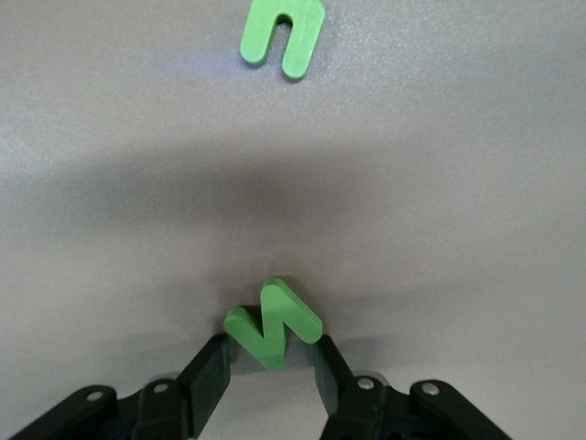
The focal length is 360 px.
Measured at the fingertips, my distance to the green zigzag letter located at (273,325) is 3 cm.
